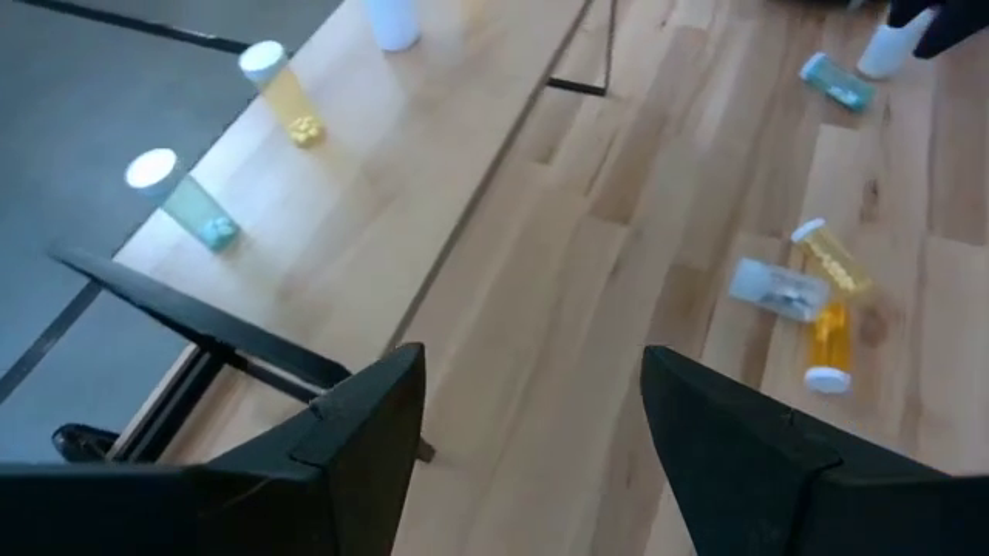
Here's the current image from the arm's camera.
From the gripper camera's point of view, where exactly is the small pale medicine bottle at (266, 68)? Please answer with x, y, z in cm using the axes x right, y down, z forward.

-13.1, -12.1, 28.3

